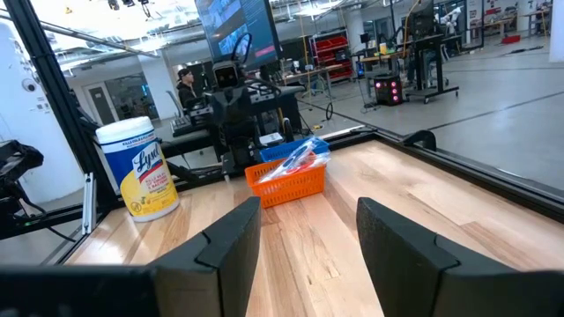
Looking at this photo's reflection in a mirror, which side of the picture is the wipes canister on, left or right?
right

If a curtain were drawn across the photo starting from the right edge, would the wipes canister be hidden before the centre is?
no

